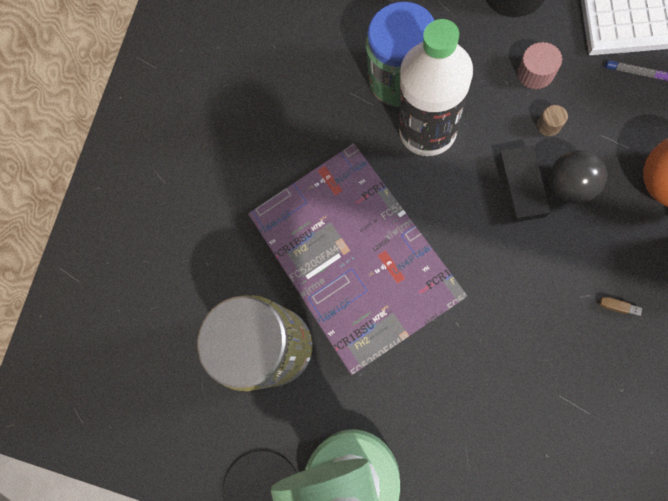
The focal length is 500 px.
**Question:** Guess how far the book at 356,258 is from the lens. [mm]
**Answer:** 557 mm

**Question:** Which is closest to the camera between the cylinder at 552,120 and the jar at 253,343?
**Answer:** The jar

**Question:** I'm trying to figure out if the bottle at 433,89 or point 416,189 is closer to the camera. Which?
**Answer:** The bottle at 433,89

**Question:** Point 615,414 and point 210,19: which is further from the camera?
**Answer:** Point 210,19

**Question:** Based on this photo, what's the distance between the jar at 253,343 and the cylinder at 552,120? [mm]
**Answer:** 407 mm

